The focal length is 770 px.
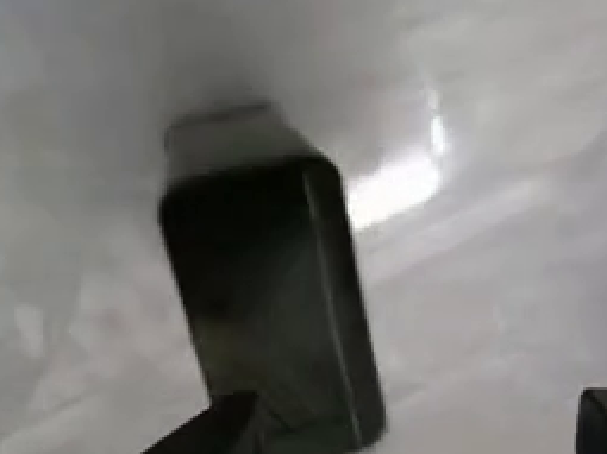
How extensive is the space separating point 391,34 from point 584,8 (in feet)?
0.182

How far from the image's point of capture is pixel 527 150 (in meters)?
0.222

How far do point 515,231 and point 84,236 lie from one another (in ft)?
0.401

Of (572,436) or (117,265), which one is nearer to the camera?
(117,265)

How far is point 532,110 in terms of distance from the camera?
21.9 centimetres

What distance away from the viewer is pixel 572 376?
244 mm

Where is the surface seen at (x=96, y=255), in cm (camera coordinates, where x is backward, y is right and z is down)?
(-21.0, -5.5, 0.8)

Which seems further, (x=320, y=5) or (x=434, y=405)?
(x=434, y=405)

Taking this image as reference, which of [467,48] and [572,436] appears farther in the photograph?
[572,436]

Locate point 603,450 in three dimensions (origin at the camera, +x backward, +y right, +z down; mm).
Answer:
(-95, 39, 29)

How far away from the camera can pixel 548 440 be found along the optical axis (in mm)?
248

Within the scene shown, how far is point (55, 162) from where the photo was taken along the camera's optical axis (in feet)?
0.664

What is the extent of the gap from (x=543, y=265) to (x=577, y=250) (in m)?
0.011

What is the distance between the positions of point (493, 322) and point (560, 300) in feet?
0.074

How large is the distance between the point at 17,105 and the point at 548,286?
0.158 meters

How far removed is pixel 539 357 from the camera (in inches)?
9.44

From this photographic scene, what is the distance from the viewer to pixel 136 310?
21.5 cm

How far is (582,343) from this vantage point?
241 mm

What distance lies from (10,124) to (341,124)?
0.275 feet

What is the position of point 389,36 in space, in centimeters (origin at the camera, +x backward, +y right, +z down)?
(-20.8, 2.3, -5.0)

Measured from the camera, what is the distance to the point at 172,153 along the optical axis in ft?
0.673
